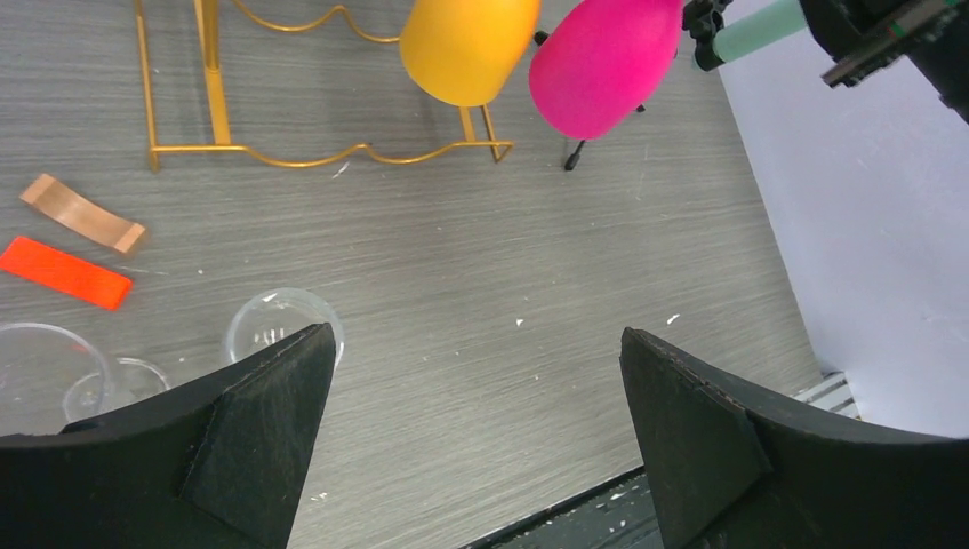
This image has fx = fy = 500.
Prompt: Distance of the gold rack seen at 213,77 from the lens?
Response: Close to 0.409 m.

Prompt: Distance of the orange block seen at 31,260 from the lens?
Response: Close to 0.351 m.

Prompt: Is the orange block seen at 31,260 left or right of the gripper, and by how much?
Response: It's 0.322 m left.

